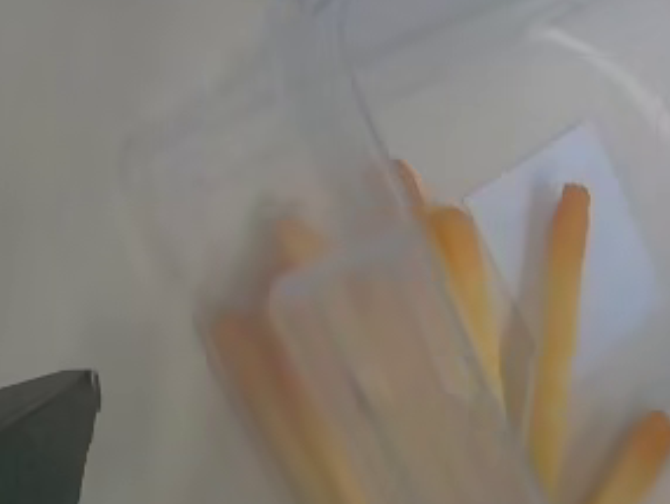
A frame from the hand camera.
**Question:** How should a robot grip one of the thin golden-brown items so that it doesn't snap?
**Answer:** Gently, with light pressure

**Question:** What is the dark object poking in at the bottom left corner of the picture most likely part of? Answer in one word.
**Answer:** Gripper

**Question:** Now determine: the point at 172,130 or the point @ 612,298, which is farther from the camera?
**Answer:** point @ 612,298

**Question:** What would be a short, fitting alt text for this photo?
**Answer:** Golden-brown sticks and clear plastic

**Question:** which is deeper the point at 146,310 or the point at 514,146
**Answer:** point at 514,146

